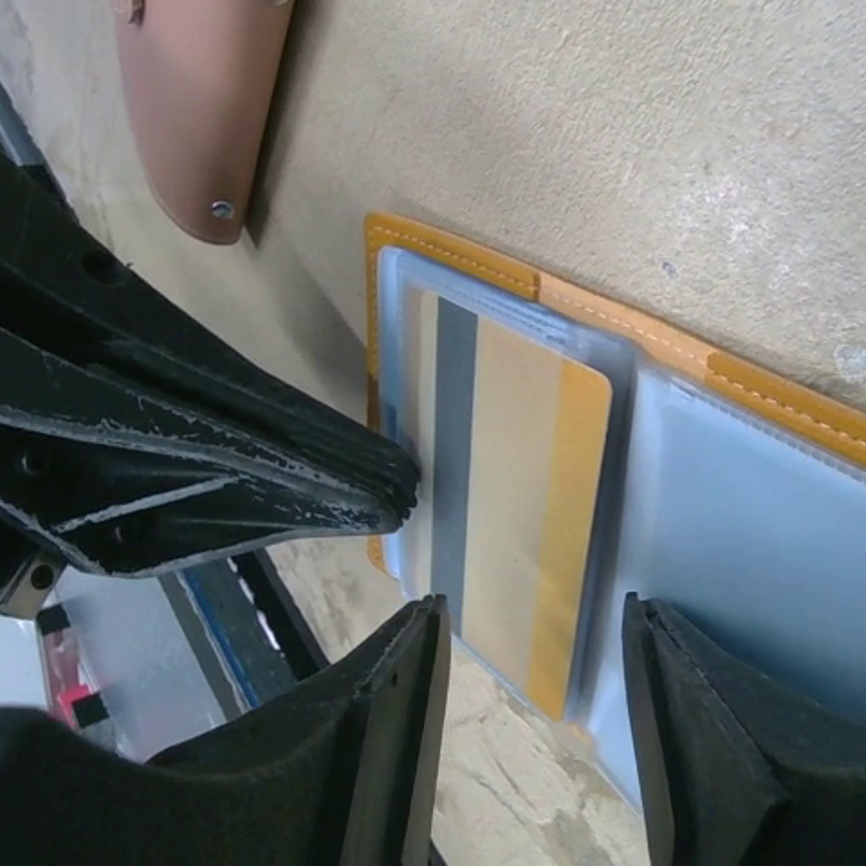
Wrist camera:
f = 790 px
Q: To slide the pink wallet at (202,109) away from the orange-yellow credit card at (518,507), which way should I push it, left or right, from the camera's view?
A: left
Q: Tracing a straight line with your finger from the orange-yellow credit card at (518,507) toward the pink wallet at (202,109), do you move left or right?
A: left
